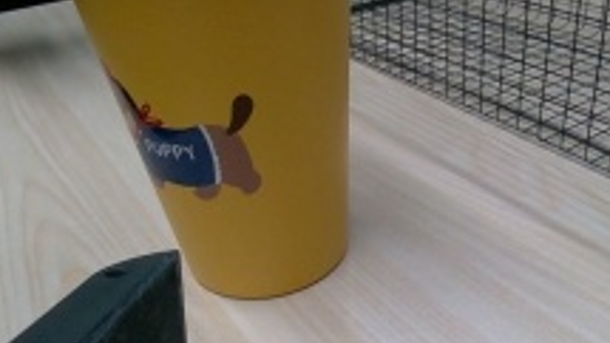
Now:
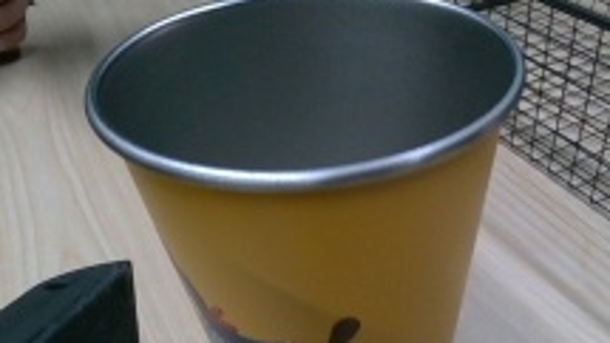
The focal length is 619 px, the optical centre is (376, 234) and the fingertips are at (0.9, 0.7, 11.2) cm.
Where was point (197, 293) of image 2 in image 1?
[128, 97]
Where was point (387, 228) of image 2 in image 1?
[259, 2]
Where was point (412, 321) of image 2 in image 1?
[297, 110]
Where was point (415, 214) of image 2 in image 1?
out of view
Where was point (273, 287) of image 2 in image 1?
[182, 68]
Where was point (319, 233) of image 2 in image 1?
[208, 4]
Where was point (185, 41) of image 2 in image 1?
out of view
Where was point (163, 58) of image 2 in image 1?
out of view
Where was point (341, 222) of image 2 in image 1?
out of view
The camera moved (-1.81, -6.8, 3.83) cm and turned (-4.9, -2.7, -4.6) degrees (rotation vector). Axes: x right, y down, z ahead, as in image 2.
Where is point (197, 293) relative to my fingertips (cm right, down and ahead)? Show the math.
In image 1: (128, 97)
Lens distortion: small
Without the rotation = (128, 97) rotated by (4.9, 2.7, 4.6) degrees = (170, 25)
Shift in y = 25 - 293 = -268 px
Pixels from centre = 25 - 234 = -209 px
Depth = (focal length · move down - pixels from centre · move ahead) / shift = (619 · (-6.8) - (-209) · 3.83) / (-268) = (-4209.2 - (-800.47)) / (-268) = -3408.73 / (-268) = 12.7 cm
Right of the camera = (x - centre x) · depth / focal length = (197 - 376) · 12.7 / 619 = -3.7 cm
Down from the camera = (y - centre y) · depth / focal length = (293 - 234) · 12.7 / 619 = 1.2 cm
Offset = (right, down, depth) - fingertips = (-3.7, 1.2, 12.7) - (0.9, 0.7, 11.2) = (-4.6, 0.5, 1.5) cm
Between the fingers? maybe
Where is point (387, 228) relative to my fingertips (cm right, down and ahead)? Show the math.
In image 1: (259, 2)
Lens distortion: small
Without the rotation = (259, 2) rotated by (4.9, 2.7, 4.6) degrees = (307, -66)
Shift in y = -66 - 228 = -294 px
Pixels from centre = -66 - 234 = -300 px
Depth = (focal length · move down - pixels from centre · move ahead) / shift = (619 · (-6.8) - (-300) · 3.83) / (-294) = (-4209.2 - (-1149)) / (-294) = -3060.2 / (-294) = 10.4 cm
Right of the camera = (x - centre x) · depth / focal length = (387 - 376) · 10.4 / 619 = 0.2 cm
Down from the camera = (y - centre y) · depth / focal length = (228 - 234) · 10.4 / 619 = -0.1 cm
Offset = (right, down, depth) - fingertips = (0.2, -0.1, 10.4) - (0.9, 0.7, 11.2) = (-0.7, -0.8, -0.8) cm
Between the fingers? yes
